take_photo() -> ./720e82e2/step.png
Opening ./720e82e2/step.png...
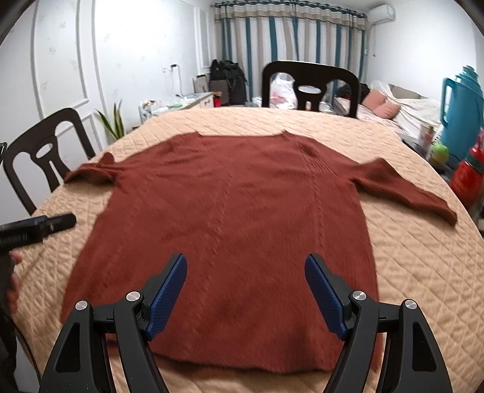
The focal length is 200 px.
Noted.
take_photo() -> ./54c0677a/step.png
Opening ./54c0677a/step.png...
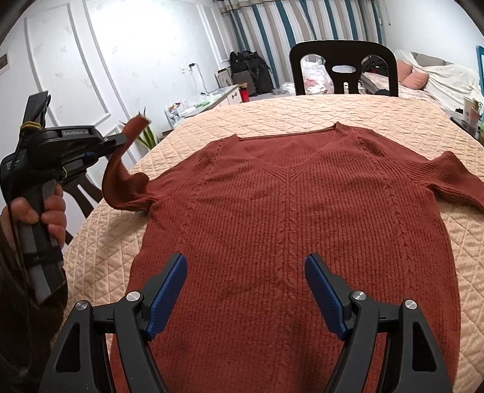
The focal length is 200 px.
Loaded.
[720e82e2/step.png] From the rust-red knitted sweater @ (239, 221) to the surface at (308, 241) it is 7 cm.
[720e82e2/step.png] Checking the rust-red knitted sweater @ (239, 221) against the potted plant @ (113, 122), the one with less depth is the rust-red knitted sweater.
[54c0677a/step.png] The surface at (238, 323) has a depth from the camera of 12 cm.
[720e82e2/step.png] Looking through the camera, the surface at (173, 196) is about 23 cm away.
